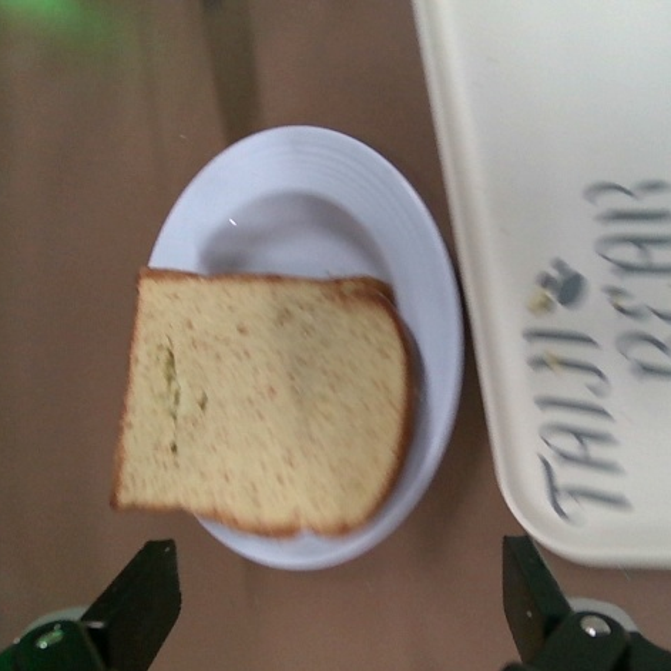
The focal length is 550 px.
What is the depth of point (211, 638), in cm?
34.8
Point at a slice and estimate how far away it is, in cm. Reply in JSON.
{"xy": [268, 416], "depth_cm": 24.1}
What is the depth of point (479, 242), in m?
0.248
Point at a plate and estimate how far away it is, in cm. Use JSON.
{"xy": [297, 200], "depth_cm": 28.7}
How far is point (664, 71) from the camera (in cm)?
20.8
